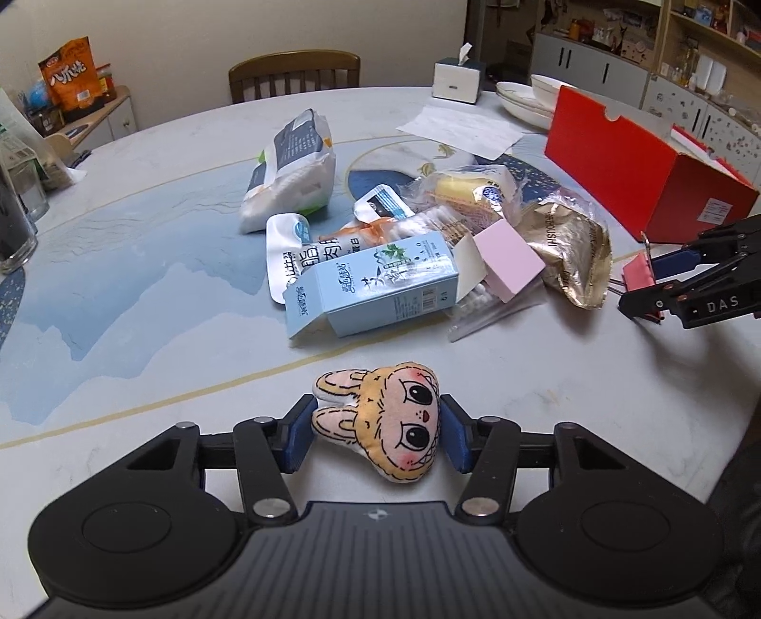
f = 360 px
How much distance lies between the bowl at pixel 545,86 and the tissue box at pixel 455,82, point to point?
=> approx. 6.9 in
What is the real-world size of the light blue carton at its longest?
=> approx. 3.6 in
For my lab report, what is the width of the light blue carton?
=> approx. 1.6 in
